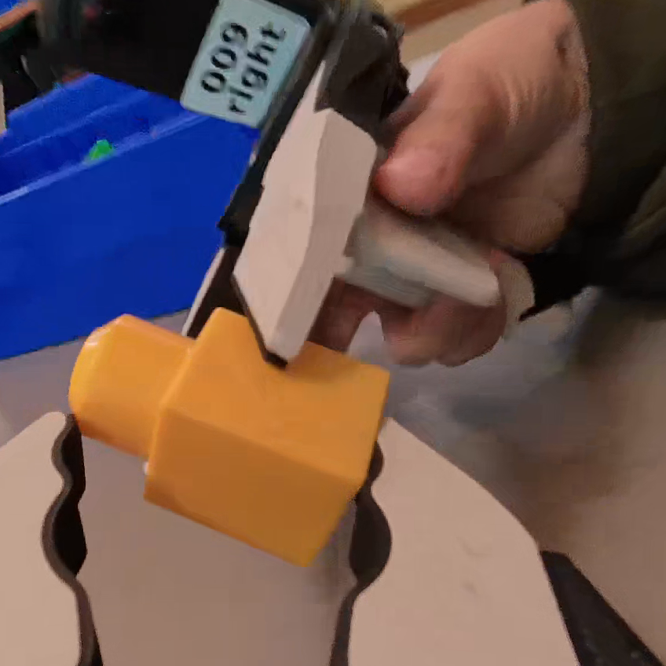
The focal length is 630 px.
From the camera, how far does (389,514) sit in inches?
3.77

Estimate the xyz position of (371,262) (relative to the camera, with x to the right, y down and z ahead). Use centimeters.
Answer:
(0.6, -1.3, 14.5)

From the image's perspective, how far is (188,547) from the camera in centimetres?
24.2

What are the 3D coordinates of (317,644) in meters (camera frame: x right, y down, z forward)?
(-0.005, 0.103, 0.194)

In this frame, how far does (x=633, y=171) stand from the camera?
0.789 ft

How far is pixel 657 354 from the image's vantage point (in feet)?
0.84

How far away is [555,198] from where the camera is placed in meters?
0.23

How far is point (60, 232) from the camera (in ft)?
1.17

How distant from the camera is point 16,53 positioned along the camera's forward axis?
316.2 cm

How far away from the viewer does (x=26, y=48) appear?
10.525 ft

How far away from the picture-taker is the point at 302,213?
0.427ft
